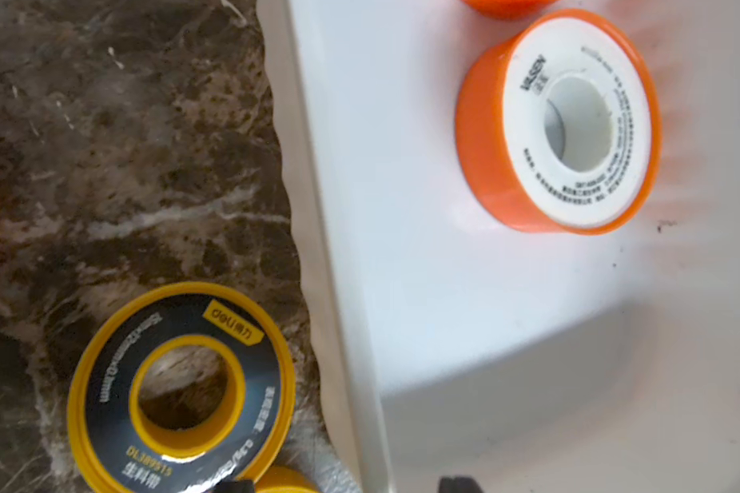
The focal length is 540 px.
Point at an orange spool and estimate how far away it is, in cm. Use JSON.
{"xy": [555, 102], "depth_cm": 18.7}
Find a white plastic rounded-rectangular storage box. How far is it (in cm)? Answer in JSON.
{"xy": [618, 371], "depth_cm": 21.0}
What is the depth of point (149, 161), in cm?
15.5
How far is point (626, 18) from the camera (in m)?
0.206
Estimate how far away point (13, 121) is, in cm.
14.3
